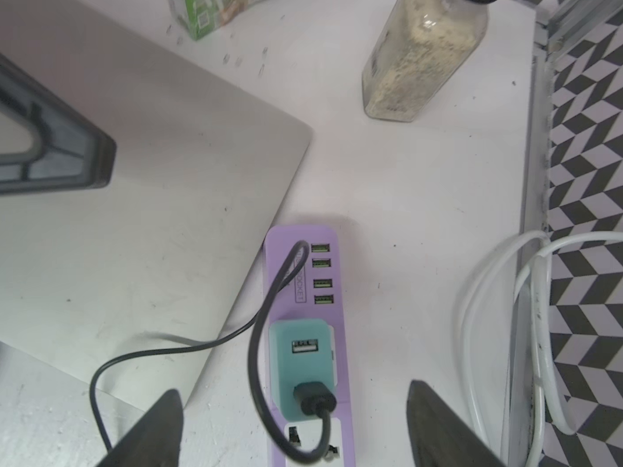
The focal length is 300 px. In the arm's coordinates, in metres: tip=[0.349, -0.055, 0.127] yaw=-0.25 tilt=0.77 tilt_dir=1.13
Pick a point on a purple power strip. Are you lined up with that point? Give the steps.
Purple power strip: at (280, 310)
Spot straight below the gripper: (247, 361)
Error right in the image ≈ 0.017 m
Error up in the image ≈ 0.030 m
Image right, in the arm's axes = (cos(yaw), sin(yaw)) = (cos(-0.25), sin(-0.25)) = (0.969, -0.247)
Image up, in the arm's axes = (-sin(yaw), cos(yaw)) = (0.247, 0.969)
Move = error right × image right + error up × image up = 0.017 × (0.969, -0.247) + 0.030 × (0.247, 0.969) = (0.024, 0.025) m
Goal = tip + move = (0.349, -0.055) + (0.024, 0.025) = (0.373, -0.030) m
Length of the move = √(0.024² + 0.025²) = 0.035 m
Lined up (within 0.02 m)? 0.035 ≥ 0.02, so no
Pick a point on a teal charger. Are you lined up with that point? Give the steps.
Teal charger: at (301, 362)
Spot straight below the gripper: (247, 361)
Error right in the image ≈ 0.024 m
Error up in the image ≈ 0.004 m
Image right, in the arm's axes = (cos(yaw), sin(yaw)) = (cos(-0.25), sin(-0.25)) = (0.969, -0.247)
Image up, in the arm's axes = (-sin(yaw), cos(yaw)) = (0.247, 0.969)
Move = error right × image right + error up × image up = 0.024 × (0.969, -0.247) + 0.004 × (0.247, 0.969) = (0.024, -0.002) m
Goal = tip + move = (0.349, -0.055) + (0.024, -0.002) = (0.373, -0.057) m
Length of the move = √(0.024² + (-0.002)²) = 0.024 m
Lined up (within 0.02 m)? 0.024 ≥ 0.02, so no
